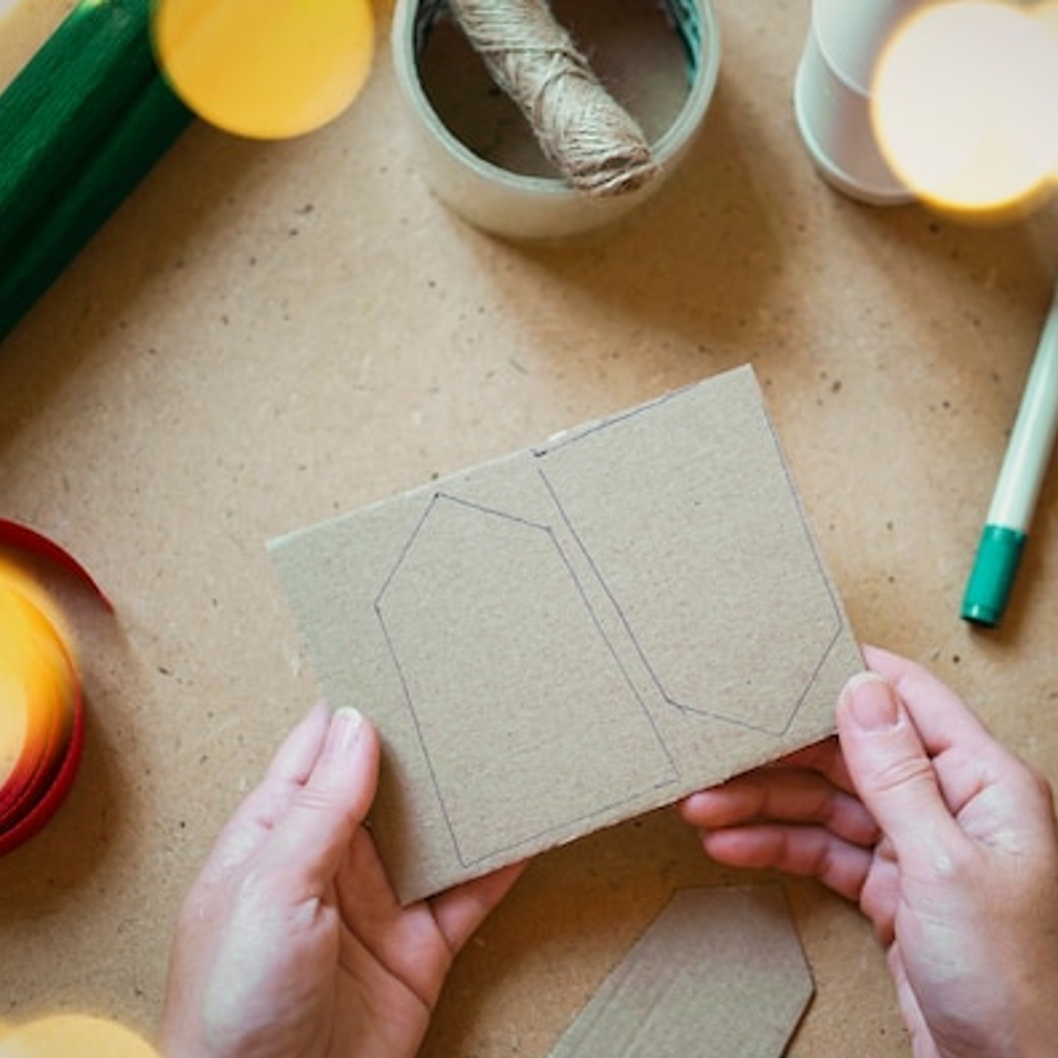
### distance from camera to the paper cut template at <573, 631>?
670 mm

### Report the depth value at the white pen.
718 mm

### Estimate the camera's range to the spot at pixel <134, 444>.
713 mm

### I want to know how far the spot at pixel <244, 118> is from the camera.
726 mm

